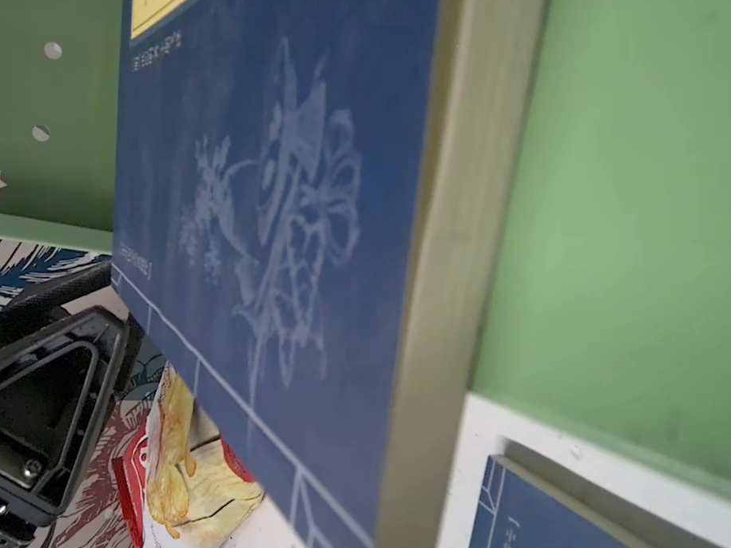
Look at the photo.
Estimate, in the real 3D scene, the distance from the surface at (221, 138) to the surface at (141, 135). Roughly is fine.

3 in

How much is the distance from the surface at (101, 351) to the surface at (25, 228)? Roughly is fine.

2 in

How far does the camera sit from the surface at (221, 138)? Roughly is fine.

4 in

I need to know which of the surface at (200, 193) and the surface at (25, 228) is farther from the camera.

The surface at (25, 228)

